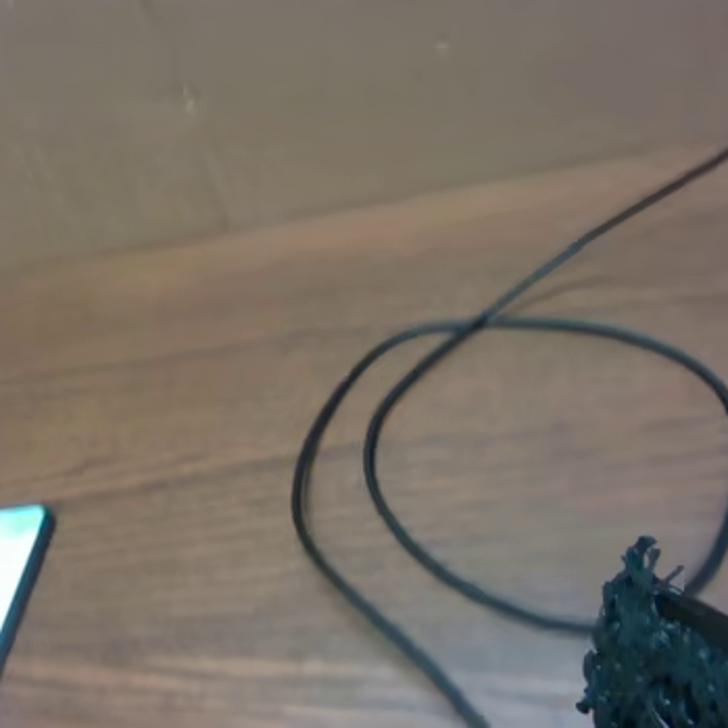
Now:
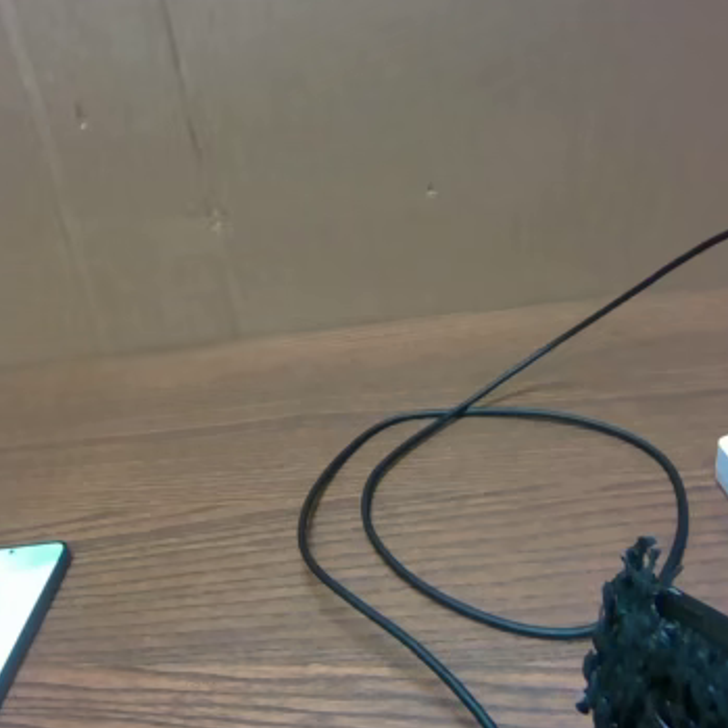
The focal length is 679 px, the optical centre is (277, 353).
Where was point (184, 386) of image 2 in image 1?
[171, 296]
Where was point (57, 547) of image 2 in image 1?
[38, 512]
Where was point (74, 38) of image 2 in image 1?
out of view
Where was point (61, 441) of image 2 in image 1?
[42, 371]
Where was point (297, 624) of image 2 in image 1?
[293, 610]
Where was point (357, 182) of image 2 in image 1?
[350, 35]
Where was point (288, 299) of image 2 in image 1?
[280, 182]
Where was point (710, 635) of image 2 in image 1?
on the gripper
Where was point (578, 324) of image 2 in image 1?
[620, 195]
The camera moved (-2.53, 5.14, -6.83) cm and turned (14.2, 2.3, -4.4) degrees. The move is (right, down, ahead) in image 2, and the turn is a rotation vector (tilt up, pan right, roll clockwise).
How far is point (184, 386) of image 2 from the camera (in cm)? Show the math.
Same point in image 1: (171, 296)
Lens distortion: small
Corrected for the turn = (171, 296) rotated by (-14.2, -2.3, 4.4) degrees = (140, 456)
Parallax in y = 456 - 386 = 70 px
Pixels from centre = 456 - 353 = 103 px
Depth = (focal length * move down - pixels from centre * move ahead) / parallax = (679 * 5.14 - 103 * (-6.83)) / 70 = (3490.06 - (-703.49)) / 70 = 4193.55 / 70 = 59.9 cm
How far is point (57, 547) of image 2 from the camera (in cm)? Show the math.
Same point in image 1: (38, 512)
Lens distortion: small
Corrected for the turn = (38, 512) rotated by (-14.2, -2.3, 4.4) degrees = (-37, 686)
Parallax in y = 686 - 547 = 139 px
Pixels from centre = 686 - 353 = 333 px
Depth = (focal length * move down - pixels from centre * move ahead) / parallax = (679 * 5.14 - 333 * (-6.83)) / 139 = (3490.06 - (-2274.39)) / 139 = 5764.45 / 139 = 41.5 cm
